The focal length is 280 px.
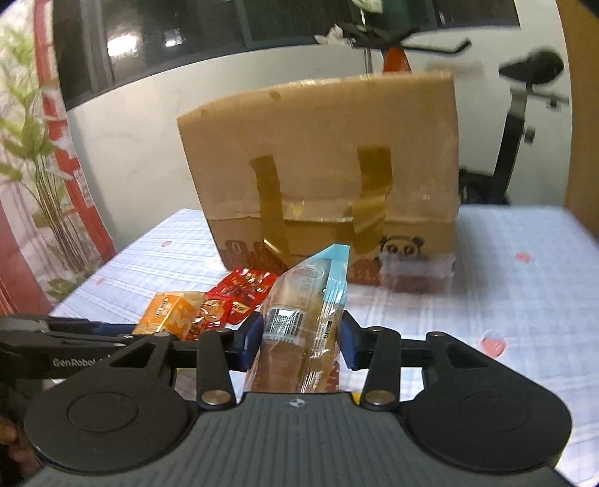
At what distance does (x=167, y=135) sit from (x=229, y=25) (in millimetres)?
759

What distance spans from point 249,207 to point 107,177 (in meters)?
1.038

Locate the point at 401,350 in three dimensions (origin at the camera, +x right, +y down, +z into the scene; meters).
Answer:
(0.033, 0.032, 0.078)

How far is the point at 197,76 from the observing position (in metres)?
1.019

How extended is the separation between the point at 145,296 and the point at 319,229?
290 mm

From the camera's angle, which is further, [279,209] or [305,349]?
[279,209]

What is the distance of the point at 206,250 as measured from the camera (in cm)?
47.3

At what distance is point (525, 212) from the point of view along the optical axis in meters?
0.371

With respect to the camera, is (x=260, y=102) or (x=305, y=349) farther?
(x=260, y=102)

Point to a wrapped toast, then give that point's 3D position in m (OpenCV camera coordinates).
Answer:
(300, 318), at (0.001, 0.033, 0.125)

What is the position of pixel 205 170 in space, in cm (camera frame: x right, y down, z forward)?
(-10.9, -9.1, 31.1)

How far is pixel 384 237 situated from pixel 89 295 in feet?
1.690

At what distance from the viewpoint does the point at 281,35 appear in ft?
4.186

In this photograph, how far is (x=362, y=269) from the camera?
297 millimetres

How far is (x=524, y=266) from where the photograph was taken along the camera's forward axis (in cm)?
26.3

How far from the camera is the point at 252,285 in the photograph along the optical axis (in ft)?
1.114

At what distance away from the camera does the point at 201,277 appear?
1.315ft

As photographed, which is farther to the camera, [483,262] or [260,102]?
[483,262]
